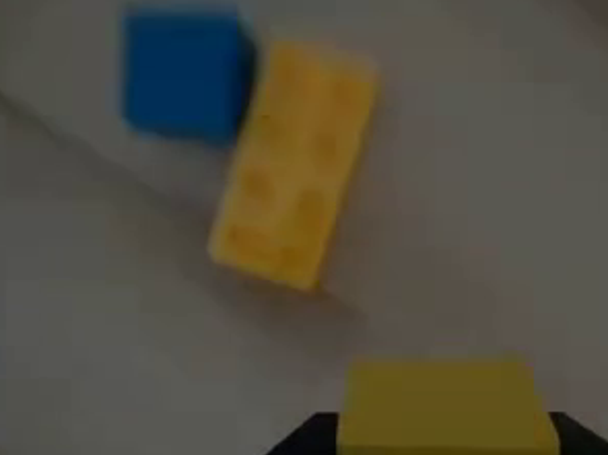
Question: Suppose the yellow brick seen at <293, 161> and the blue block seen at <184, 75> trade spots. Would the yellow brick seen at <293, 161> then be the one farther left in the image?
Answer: Yes.

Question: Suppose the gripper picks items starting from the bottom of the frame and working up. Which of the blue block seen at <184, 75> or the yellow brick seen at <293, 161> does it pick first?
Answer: The yellow brick.

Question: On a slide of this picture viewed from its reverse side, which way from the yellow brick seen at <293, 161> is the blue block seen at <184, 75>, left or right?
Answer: Right.

